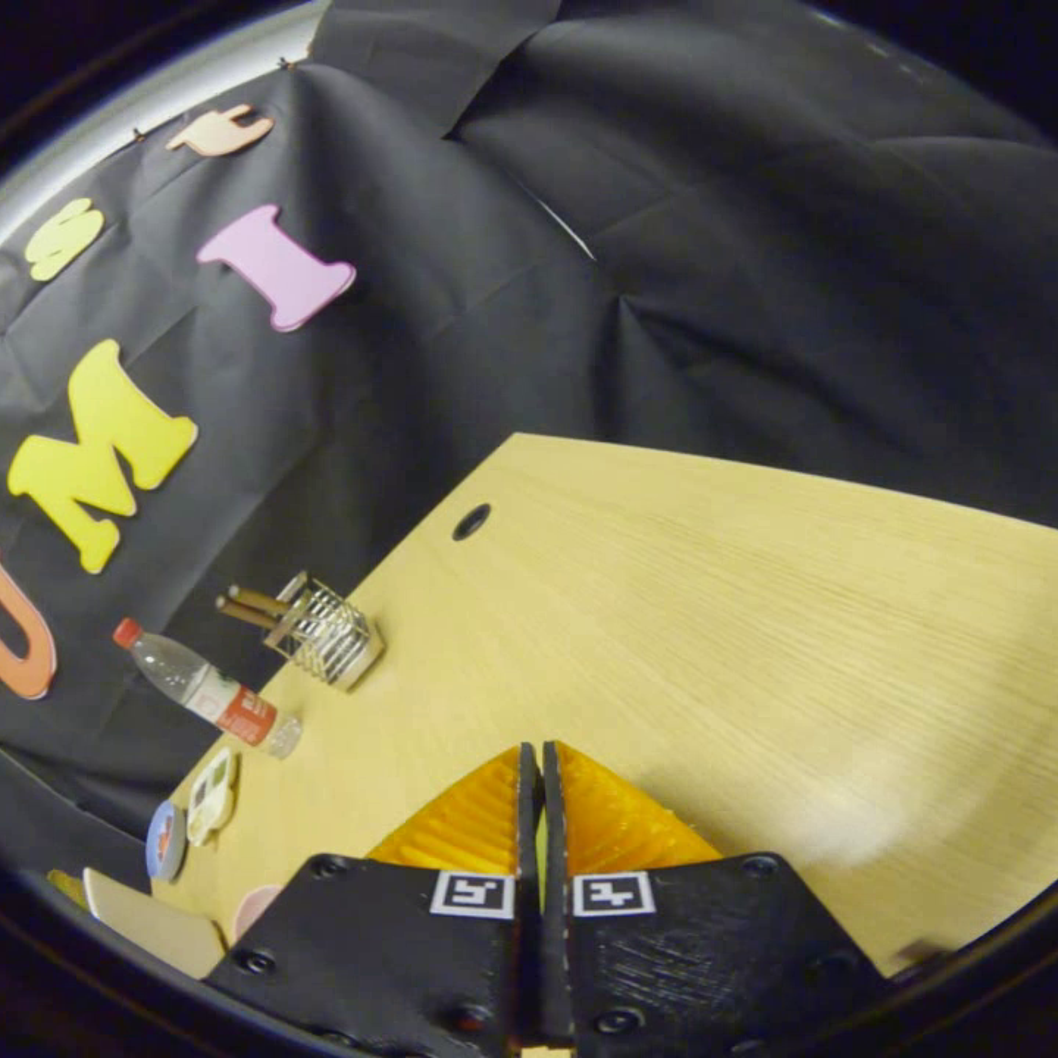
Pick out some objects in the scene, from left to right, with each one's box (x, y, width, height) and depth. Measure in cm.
- clear plastic bottle: [113, 619, 188, 139], 33.6 cm
- pink letter: [197, 204, 159, 128], 59.3 cm
- metal mesh utensil holder: [266, 573, 115, 115], 40.9 cm

